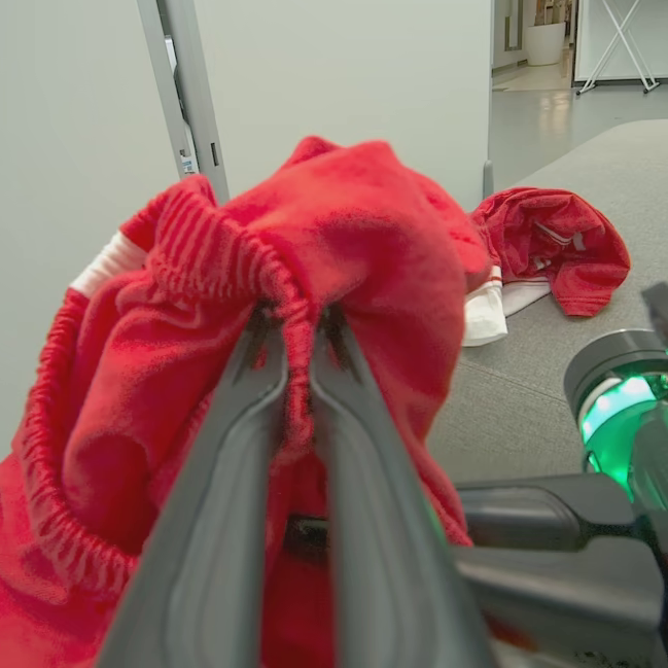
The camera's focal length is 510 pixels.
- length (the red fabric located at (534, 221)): 15 cm
